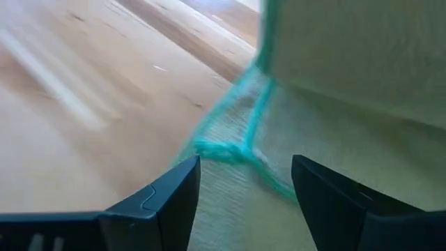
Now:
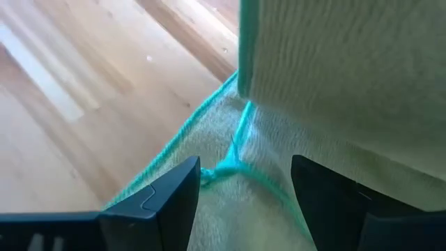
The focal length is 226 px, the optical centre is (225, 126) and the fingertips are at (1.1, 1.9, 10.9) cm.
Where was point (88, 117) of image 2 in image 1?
[110, 127]
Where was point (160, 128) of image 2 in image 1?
[176, 130]
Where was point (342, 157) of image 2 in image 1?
[367, 133]
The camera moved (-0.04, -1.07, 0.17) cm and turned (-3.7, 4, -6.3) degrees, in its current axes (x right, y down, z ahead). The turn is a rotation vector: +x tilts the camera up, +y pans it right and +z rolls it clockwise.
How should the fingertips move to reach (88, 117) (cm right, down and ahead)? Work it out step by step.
In image 1: (110, 127)
Lens distortion: small
Corrected for the turn = (110, 127) rotated by (3.7, -4, 6.3) degrees = (90, 98)
Parallax in y = 98 - 117 = -19 px
Pixels from centre = 98 - 126 = -28 px
Depth = (focal length * move down - pixels from centre * move ahead) / parallax = (226 * (-1.07) - (-28) * 0.17) / (-19) = (-241.82 - (-4.76)) / (-19) = -237.06 / (-19) = 12.5 cm
Right of the camera = (x - centre x) * depth / focal length = (88 - 225) * 12.5 / 226 = -7.6 cm
Down from the camera = (y - centre y) * depth / focal length = (117 - 126) * 12.5 / 226 = -0.5 cm
From the fingertips = (right, down, depth) - fingertips = (-7.6, -0.5, 12.5) - (1.1, 1.9, 10.9) = (-8.7, -2.4, 1.6) cm
If I closed now, would that point be between the fingertips? no
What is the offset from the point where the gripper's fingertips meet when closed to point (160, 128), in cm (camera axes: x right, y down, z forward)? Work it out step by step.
In image 1: (176, 130)
Lens distortion: small
Corrected for the turn = (176, 130) rotated by (3.7, -4, 6.3) degrees = (160, 109)
Parallax in y = 109 - 128 = -19 px
Pixels from centre = 109 - 126 = -17 px
Depth = (focal length * move down - pixels from centre * move ahead) / parallax = (226 * (-1.07) - (-17) * 0.17) / (-19) = (-241.82 - (-2.89)) / (-19) = -238.93 / (-19) = 12.6 cm
Right of the camera = (x - centre x) * depth / focal length = (160 - 225) * 12.6 / 226 = -3.6 cm
Down from the camera = (y - centre y) * depth / focal length = (128 - 126) * 12.6 / 226 = 0.1 cm
From the fingertips = (right, down, depth) - fingertips = (-3.6, 0.1, 12.6) - (1.1, 1.9, 10.9) = (-4.7, -1.8, 1.7) cm
If I closed now, would that point be between the fingertips? no
